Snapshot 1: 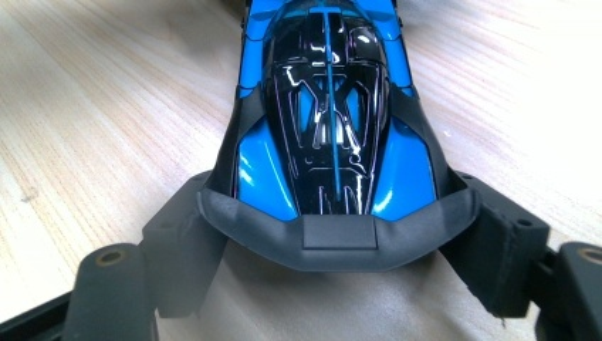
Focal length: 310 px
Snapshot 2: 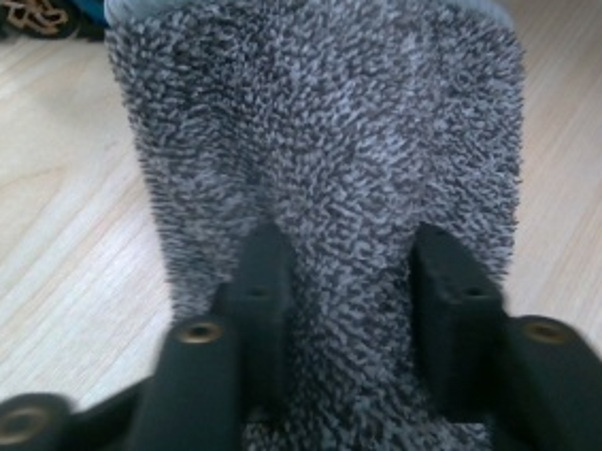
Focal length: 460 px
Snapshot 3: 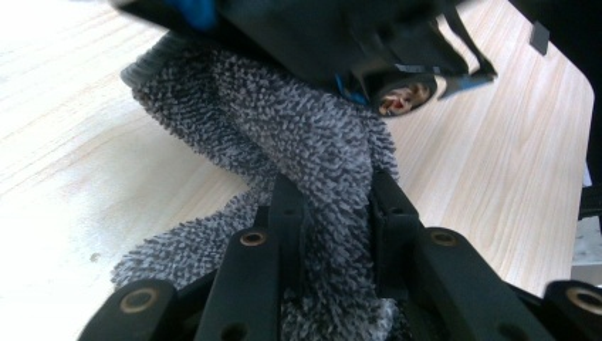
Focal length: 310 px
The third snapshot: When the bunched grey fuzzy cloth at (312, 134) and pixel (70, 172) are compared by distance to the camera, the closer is the bunched grey fuzzy cloth at (312, 134).
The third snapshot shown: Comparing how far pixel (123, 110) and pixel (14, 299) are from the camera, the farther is pixel (123, 110).
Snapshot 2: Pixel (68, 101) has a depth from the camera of 13.6 cm.
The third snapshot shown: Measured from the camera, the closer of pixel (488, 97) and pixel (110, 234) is pixel (110, 234).
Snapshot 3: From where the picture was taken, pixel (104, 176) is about 12.7 cm away.
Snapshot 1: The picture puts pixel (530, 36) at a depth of 15.5 cm.
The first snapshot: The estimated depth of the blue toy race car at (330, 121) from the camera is 8.4 cm.
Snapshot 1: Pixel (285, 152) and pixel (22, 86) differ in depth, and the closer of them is pixel (285, 152).
